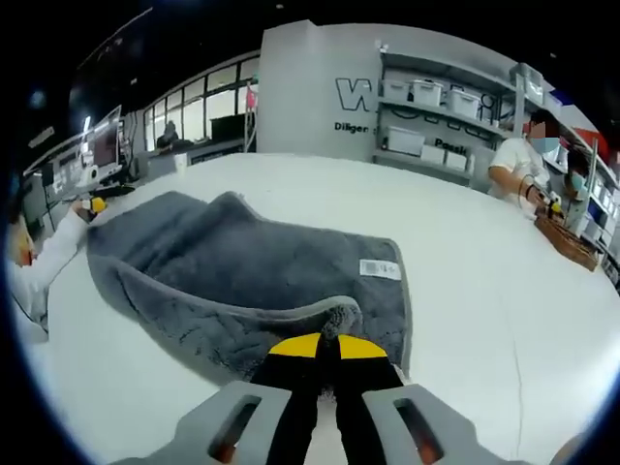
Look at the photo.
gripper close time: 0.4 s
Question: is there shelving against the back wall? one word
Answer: Yes

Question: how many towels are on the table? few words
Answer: One towel

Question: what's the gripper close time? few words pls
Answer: 0.4 s

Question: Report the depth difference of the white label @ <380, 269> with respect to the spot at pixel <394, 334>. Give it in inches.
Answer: Approx. 3.2 inches.

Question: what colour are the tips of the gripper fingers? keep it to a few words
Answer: Yellow

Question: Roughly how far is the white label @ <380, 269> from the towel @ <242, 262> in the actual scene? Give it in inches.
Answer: Approx. 6.7 inches.

